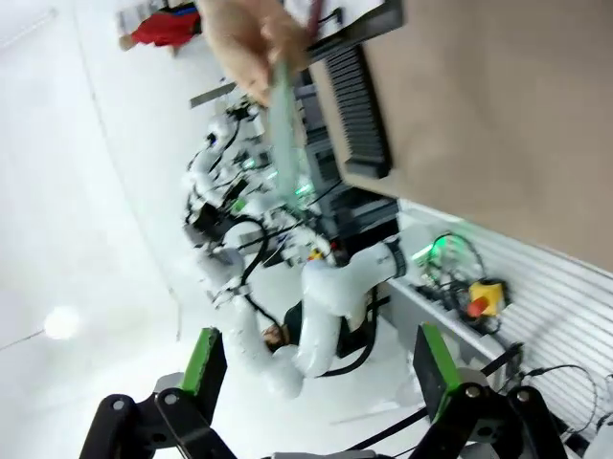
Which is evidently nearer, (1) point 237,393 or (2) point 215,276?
(2) point 215,276

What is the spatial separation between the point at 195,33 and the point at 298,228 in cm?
207.9

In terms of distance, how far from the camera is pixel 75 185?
411.8 centimetres

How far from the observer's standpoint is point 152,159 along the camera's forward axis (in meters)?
4.451

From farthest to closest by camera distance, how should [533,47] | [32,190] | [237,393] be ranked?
[32,190], [237,393], [533,47]

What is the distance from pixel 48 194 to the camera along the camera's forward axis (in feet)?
13.063

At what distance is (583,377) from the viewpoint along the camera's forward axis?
1.789 feet

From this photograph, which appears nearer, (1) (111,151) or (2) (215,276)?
(2) (215,276)

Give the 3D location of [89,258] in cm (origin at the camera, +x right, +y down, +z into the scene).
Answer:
(-328.5, 33.8, 446.3)

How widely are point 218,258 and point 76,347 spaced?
17.745ft

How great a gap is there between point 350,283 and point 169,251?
456.9cm

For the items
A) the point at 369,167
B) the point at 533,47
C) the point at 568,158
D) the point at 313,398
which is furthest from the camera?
the point at 313,398

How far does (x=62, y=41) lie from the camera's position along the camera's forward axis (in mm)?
3428

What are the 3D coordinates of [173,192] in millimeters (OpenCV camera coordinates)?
(-1936, -631, 4706)

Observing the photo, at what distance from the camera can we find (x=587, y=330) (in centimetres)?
51.8

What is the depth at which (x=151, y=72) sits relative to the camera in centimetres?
404.4

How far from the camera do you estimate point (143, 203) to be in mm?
4581

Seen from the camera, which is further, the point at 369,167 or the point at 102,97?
the point at 102,97

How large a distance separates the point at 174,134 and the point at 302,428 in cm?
402.0

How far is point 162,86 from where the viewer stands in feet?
13.661

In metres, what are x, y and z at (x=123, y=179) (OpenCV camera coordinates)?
(-2.620, -0.809, 4.365)

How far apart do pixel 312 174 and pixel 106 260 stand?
4076 mm

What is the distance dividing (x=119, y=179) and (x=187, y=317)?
2.254 metres
